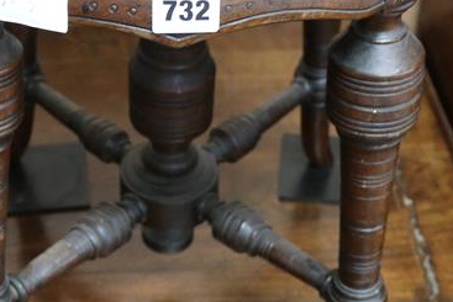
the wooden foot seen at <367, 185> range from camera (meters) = 1.28
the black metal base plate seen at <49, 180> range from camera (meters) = 1.64
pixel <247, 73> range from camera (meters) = 1.82
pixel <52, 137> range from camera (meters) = 1.72
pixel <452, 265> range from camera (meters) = 1.57
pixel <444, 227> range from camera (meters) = 1.61
